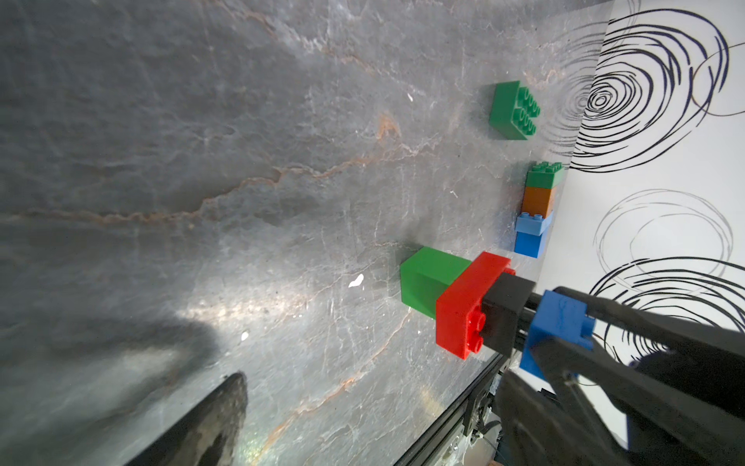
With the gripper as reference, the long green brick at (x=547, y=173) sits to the right.
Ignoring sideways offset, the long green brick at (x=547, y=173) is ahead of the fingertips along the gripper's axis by 27.8 cm.
